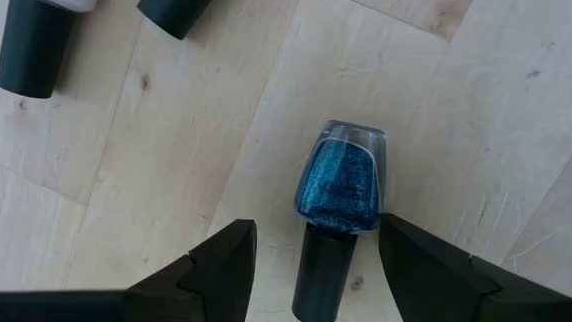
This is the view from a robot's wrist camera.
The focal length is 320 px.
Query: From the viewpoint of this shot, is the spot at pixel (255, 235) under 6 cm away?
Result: nope
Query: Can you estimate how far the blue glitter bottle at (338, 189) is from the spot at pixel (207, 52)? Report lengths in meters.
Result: 0.059
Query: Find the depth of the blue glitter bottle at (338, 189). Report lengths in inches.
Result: 3.4
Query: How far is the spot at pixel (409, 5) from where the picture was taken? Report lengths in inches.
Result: 3.7
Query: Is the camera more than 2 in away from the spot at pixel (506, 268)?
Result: yep
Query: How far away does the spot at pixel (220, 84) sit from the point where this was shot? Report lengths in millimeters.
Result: 104
